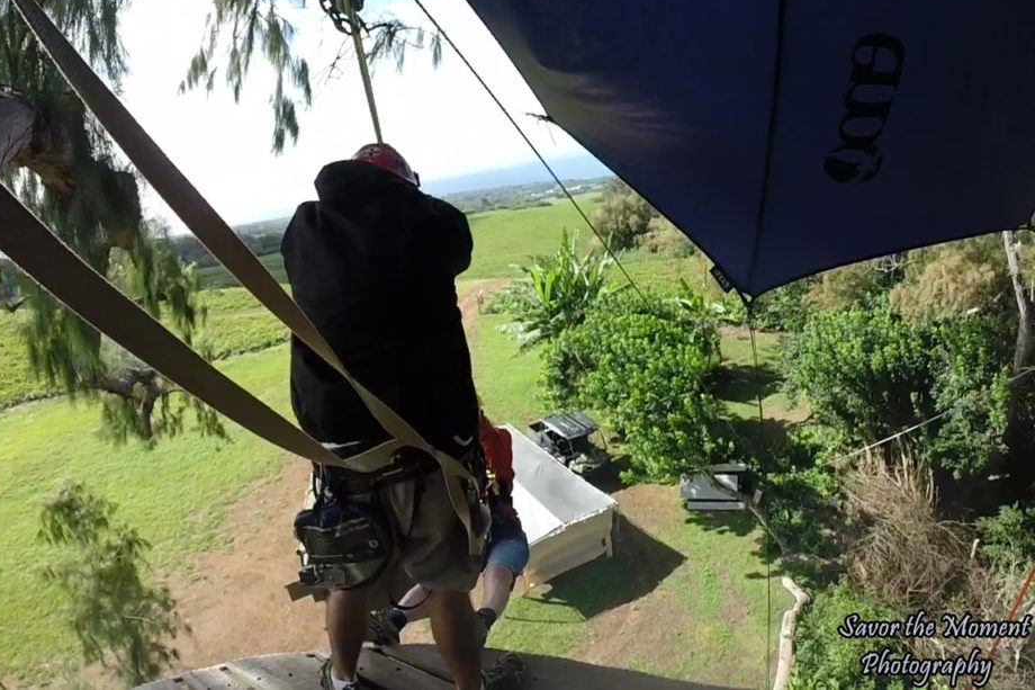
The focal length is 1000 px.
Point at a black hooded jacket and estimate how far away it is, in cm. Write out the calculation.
Location: (380, 308)
Edge pixels: (358, 161), (385, 438)
Span in pixels = √((385 - 358)² + (438 - 161)²) = 278 px
Physical span ≈ 74.9 cm
Depth = focal length · physical span / span in pixels = 1000 · 74.9 / 278 = 269.4 cm
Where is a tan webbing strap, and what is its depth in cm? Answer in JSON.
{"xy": [196, 207], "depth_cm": 186.5}
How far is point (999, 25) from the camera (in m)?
2.434
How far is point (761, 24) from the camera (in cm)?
257.5
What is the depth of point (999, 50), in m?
2.493
